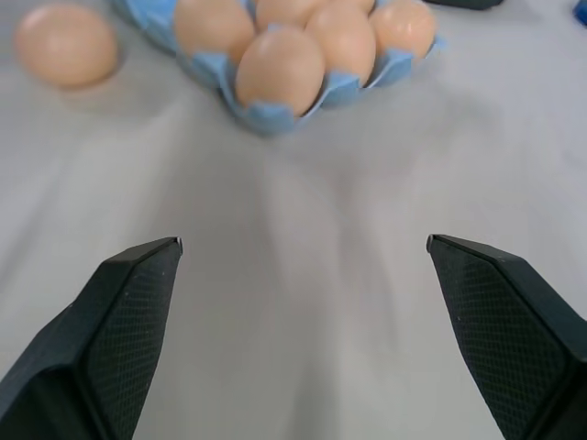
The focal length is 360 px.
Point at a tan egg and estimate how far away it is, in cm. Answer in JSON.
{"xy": [206, 25], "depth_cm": 20.0}
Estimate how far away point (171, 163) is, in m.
0.186
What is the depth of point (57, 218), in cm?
15.8
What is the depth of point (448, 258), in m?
0.094
